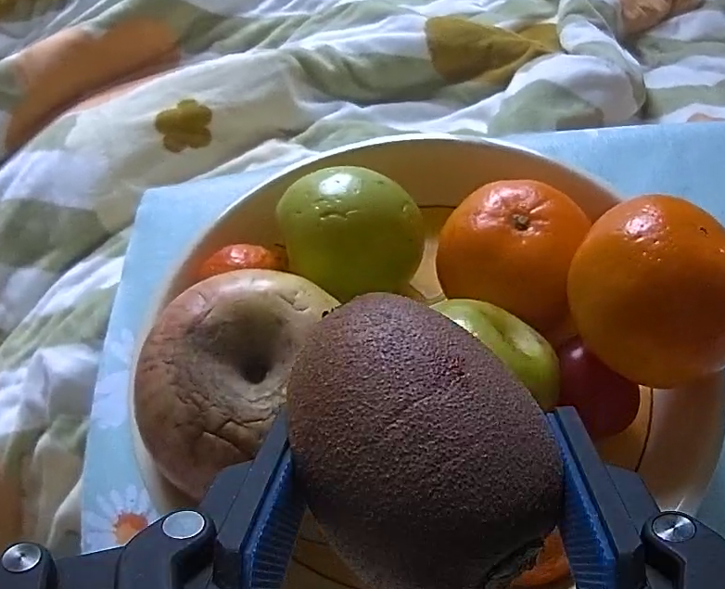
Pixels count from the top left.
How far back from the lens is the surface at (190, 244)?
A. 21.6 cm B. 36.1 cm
A

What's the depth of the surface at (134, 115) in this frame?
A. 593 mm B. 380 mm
A

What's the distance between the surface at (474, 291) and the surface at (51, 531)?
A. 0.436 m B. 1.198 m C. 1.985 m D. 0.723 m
A

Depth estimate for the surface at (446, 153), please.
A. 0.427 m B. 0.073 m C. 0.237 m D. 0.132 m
C

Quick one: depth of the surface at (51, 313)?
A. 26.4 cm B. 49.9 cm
B

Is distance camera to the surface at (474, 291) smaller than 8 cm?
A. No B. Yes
A

